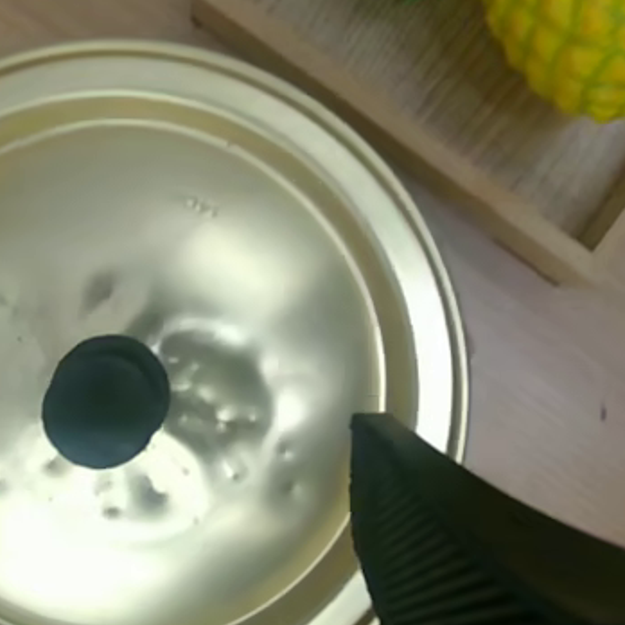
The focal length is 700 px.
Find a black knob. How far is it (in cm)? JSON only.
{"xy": [105, 397], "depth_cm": 14.1}
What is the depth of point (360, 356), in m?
0.17
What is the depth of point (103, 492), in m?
0.16
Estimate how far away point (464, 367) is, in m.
0.17
